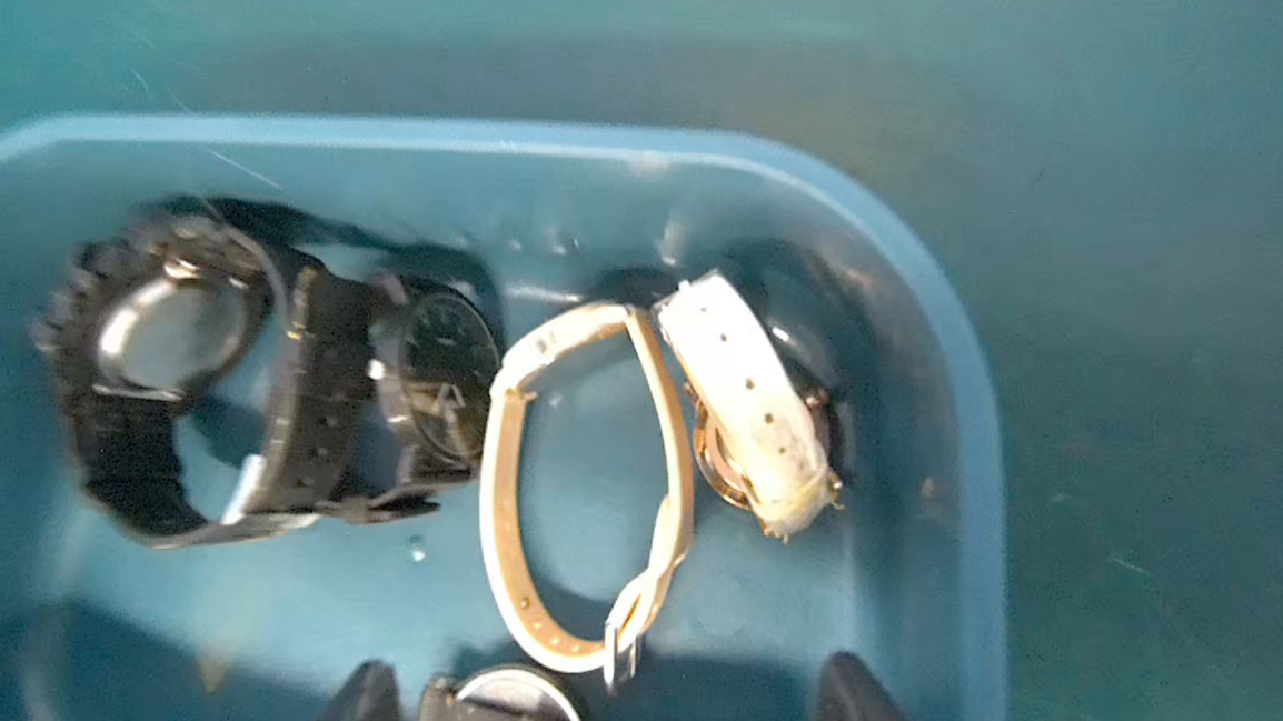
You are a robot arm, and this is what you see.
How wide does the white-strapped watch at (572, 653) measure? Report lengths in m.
0.048 meters
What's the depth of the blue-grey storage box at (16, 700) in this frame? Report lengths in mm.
194 millimeters
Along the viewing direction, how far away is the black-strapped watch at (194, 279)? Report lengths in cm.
18.2 centimeters
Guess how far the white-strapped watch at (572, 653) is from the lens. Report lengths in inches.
6.6 inches
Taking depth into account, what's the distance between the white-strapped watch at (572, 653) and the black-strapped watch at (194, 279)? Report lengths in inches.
4.8 inches
